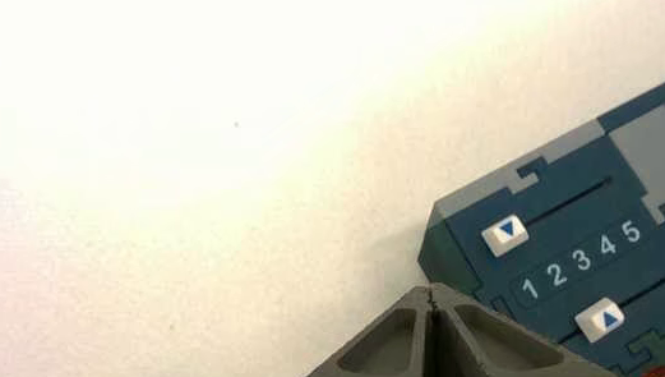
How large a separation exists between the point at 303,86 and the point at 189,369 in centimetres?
20.2

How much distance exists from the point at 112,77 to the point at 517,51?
290mm

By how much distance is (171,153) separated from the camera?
0.390 m

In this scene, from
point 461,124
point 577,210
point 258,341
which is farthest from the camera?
point 461,124

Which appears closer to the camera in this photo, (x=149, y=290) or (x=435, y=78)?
(x=149, y=290)

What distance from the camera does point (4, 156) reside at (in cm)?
39.9

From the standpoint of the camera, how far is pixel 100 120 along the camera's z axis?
0.403 m

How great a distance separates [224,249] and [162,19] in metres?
0.182

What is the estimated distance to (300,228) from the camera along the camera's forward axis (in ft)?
1.198

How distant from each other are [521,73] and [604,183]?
0.145 metres

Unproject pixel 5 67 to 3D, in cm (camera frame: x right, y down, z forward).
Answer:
(-23.0, -8.6, 42.2)

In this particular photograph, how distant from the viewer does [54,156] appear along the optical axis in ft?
1.300

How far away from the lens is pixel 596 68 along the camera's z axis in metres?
0.386

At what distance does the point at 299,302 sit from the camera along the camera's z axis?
0.350m

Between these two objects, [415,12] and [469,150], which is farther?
[415,12]

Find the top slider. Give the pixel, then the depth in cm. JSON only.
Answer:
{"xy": [504, 233], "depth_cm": 25.7}

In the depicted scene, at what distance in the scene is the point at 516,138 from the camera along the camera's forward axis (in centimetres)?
37.3

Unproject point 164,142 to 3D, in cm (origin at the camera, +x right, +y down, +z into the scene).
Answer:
(-11.3, -3.1, 39.3)
